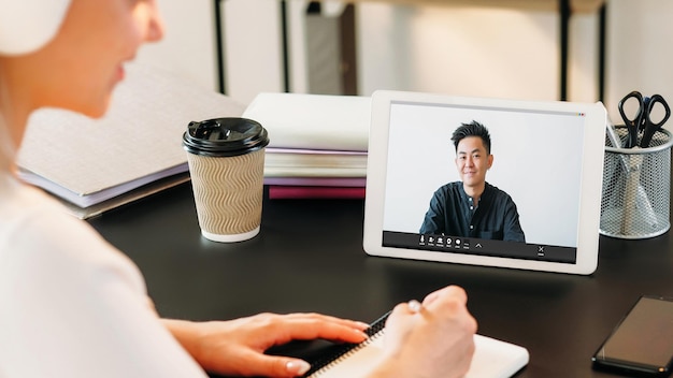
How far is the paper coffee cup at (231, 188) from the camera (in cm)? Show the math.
Edges: (225, 117), (225, 243)
Real span across the line of sight ≈ 13.4 cm
Apparent span = 243 − 117 = 126 px
Focal length ≈ 1490 px
Distance = focal length × real span / apparent span = 1490 × 13.4 / 126 = 158.5 cm
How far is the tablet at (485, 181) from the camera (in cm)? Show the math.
Edges: (367, 175), (601, 190)
Real span across the line of sight ≈ 23.5 cm
Apparent span = √((601 − 367)² + (190 − 175)²) = 234 px
Distance = focal length × real span / apparent span = 1490 × 23.5 / 234 = 149.6 cm
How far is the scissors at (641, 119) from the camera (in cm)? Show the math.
Edges: (635, 90), (635, 147)
Real span across the line of sight ≈ 6.0 cm
Apparent span = 147 − 90 = 57 px
Distance = focal length × real span / apparent span = 1490 × 6.0 / 57 = 156.8 cm
